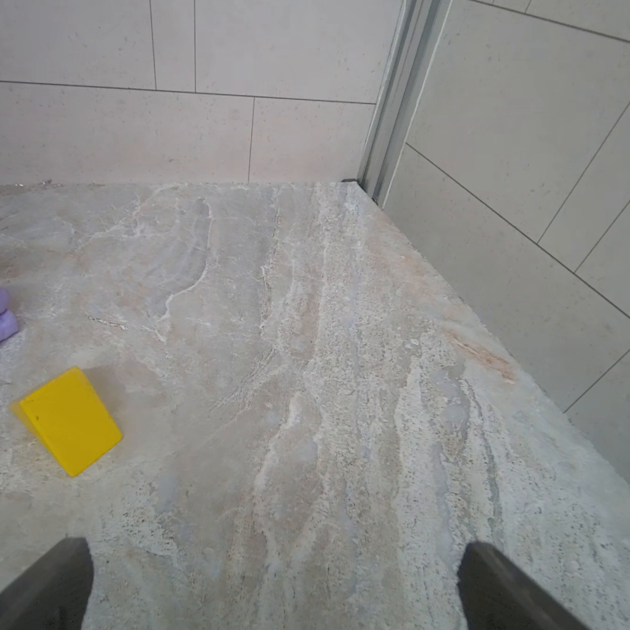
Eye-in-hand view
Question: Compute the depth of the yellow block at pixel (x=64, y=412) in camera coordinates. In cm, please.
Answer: 18.7 cm.

